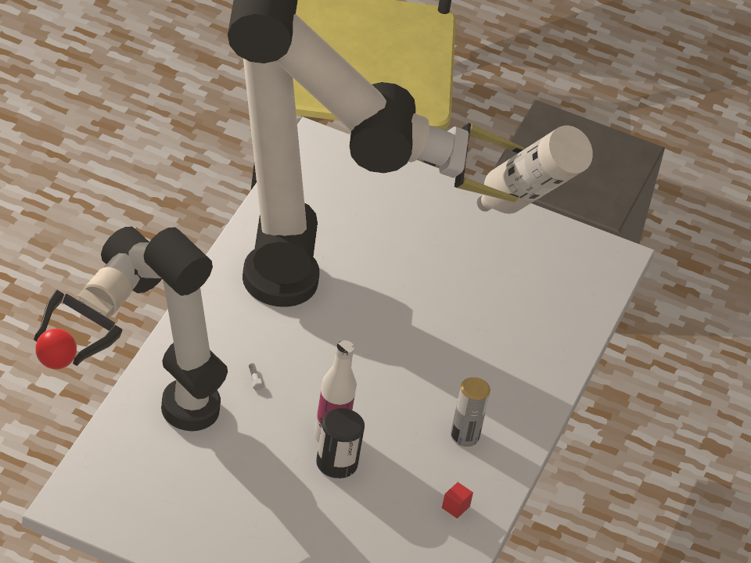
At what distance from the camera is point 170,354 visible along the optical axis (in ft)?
15.607

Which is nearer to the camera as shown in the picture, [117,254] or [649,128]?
[117,254]

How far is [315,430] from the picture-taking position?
483.6cm

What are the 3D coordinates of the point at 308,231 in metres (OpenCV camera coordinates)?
(-0.123, -0.093, 5.009)

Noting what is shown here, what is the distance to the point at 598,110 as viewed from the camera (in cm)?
686.8

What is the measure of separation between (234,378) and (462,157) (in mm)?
580

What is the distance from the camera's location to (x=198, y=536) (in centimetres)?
465.9

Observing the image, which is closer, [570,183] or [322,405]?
[322,405]

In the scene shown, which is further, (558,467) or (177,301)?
(558,467)

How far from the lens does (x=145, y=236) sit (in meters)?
6.362

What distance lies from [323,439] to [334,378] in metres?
0.108

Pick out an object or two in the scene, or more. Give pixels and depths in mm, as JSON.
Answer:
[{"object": "bolt", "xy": [256, 381], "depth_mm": 4900}, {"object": "can", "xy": [340, 442], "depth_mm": 4715}]

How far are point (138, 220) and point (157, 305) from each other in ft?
0.903

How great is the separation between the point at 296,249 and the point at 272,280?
3.77 inches

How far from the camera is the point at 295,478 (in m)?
4.776

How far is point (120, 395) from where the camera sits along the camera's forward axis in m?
4.862

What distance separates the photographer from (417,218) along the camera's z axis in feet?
17.299

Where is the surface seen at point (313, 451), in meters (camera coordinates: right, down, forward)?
(-0.110, 0.301, 4.824)
